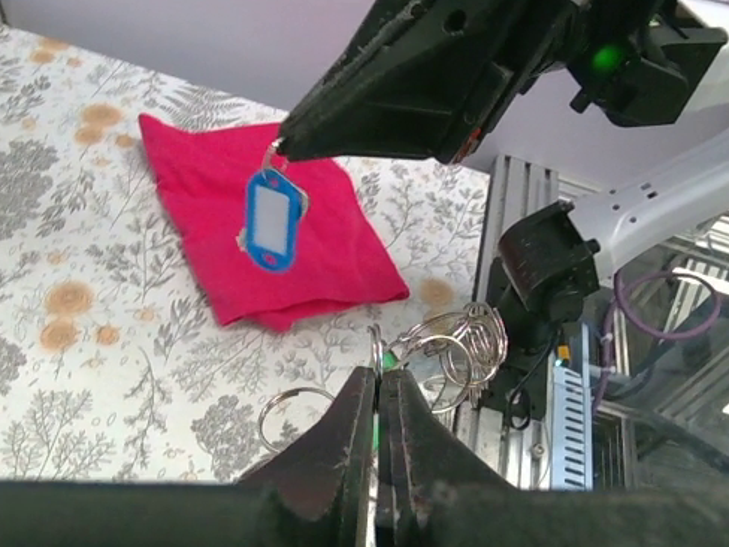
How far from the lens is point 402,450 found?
8.8cm

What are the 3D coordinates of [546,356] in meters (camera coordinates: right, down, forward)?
(0.178, 0.082, 0.560)

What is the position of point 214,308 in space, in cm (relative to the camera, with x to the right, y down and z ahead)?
(-13.9, 3.3, 54.5)

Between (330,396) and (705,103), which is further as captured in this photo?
(330,396)

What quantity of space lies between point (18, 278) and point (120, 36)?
0.438m

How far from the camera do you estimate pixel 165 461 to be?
17.81 inches

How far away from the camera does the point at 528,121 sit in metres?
0.789

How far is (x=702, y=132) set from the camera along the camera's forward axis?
2.443ft

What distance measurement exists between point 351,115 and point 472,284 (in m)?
0.439

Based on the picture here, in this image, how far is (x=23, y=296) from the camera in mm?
528

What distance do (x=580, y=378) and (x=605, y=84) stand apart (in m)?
0.348

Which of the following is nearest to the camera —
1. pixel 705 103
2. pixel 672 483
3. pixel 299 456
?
pixel 299 456

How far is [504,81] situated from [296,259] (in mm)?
365

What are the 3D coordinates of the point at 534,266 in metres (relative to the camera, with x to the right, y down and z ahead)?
(0.145, -0.005, 0.491)

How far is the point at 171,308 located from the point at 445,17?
1.340ft

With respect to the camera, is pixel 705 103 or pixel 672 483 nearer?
pixel 705 103

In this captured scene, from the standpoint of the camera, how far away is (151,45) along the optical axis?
82.7cm

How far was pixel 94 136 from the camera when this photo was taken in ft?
2.256

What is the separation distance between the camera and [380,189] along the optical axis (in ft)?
2.372

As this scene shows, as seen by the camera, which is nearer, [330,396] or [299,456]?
[299,456]

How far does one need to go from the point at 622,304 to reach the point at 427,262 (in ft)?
0.692

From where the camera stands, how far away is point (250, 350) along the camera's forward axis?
533 millimetres

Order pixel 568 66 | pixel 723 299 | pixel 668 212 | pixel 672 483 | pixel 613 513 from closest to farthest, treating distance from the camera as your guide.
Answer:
1. pixel 613 513
2. pixel 568 66
3. pixel 668 212
4. pixel 672 483
5. pixel 723 299
